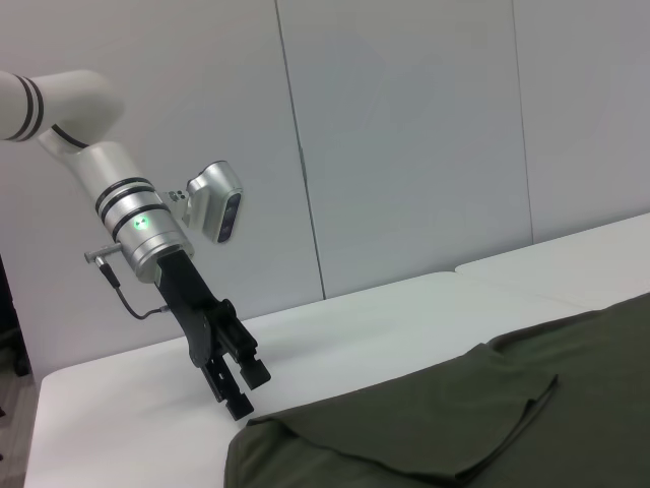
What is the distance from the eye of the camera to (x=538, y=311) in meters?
0.730

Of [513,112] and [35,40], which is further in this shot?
[513,112]

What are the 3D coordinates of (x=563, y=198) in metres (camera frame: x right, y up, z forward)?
(0.405, 0.082, 1.080)

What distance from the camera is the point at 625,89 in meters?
1.091

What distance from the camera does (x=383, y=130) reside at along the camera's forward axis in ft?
3.079

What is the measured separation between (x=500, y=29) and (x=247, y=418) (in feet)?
2.405

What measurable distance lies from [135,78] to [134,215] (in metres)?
0.321

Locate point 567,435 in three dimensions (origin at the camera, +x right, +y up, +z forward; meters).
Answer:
(0.172, -0.138, 0.452)

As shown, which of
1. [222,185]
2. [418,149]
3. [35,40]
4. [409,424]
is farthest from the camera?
[418,149]

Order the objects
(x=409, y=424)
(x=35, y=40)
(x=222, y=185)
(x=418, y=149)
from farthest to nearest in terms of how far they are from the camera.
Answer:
(x=418, y=149), (x=35, y=40), (x=222, y=185), (x=409, y=424)

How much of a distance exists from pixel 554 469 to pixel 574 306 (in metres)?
0.348

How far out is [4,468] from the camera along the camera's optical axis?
1921 millimetres

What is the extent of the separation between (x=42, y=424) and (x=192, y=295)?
0.252 meters

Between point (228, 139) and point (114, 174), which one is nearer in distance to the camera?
point (114, 174)

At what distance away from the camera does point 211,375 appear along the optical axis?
562 millimetres

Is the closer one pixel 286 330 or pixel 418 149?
pixel 286 330

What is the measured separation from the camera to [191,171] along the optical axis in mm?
851

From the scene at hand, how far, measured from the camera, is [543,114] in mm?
1039

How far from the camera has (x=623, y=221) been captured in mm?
1111

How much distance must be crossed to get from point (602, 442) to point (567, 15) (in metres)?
0.811

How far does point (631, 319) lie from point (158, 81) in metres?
0.639

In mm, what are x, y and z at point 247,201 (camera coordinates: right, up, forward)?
(-121, 63, 883)

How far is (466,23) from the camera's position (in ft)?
3.157
